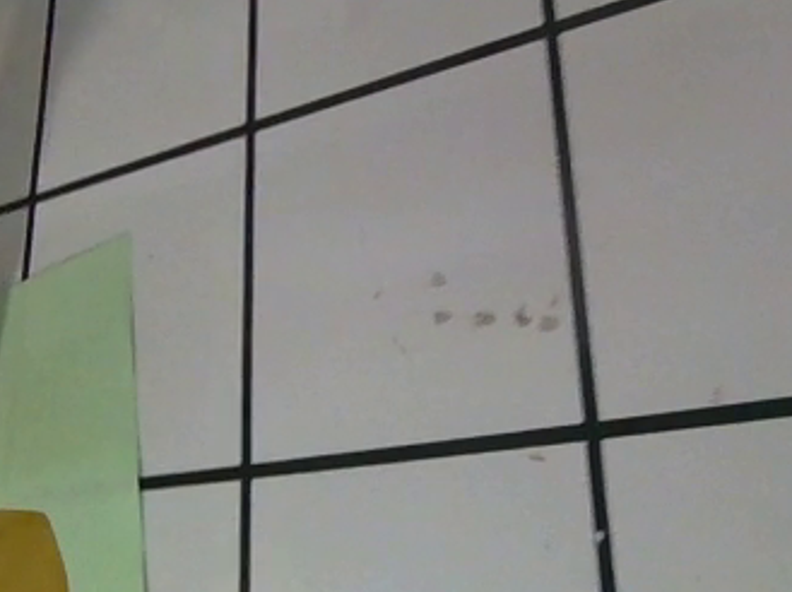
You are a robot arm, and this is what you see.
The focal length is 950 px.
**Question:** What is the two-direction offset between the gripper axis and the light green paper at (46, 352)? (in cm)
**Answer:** 14.3 left, 10.6 down

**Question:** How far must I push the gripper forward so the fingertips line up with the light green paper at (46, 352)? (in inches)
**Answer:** 7.2

